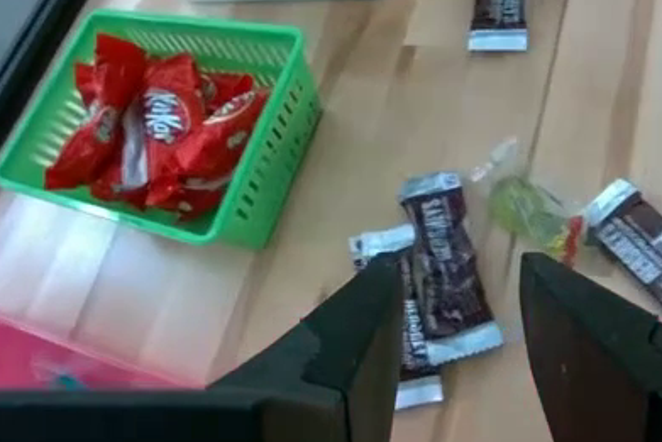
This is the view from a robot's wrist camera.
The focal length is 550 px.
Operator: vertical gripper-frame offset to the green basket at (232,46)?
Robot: up 0.9 inches
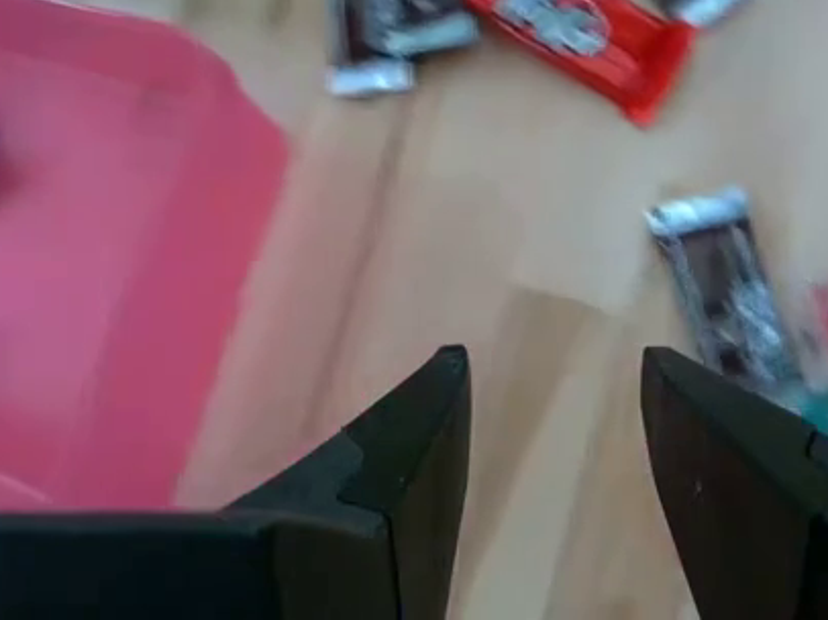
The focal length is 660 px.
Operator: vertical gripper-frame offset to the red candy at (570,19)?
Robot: up 2.2 inches
